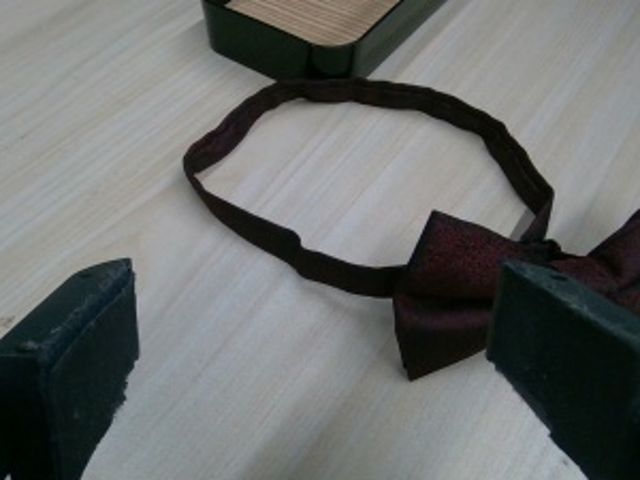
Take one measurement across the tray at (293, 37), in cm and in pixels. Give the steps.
Actual span ~ 10.8 cm
Edge pixels: (210, 39), (404, 39)
Apparent span = 404 - 210 = 194 px
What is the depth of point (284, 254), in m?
0.19
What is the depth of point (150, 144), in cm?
22.7
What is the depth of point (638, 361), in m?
0.06
